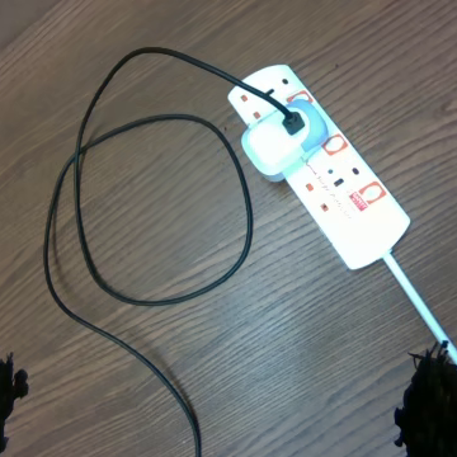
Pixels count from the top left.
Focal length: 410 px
How much space is there between your fingertips and the white plug block at (357,211)?
1) 50.5 centimeters
2) 16.3 centimeters
3) 28.7 centimeters
3)
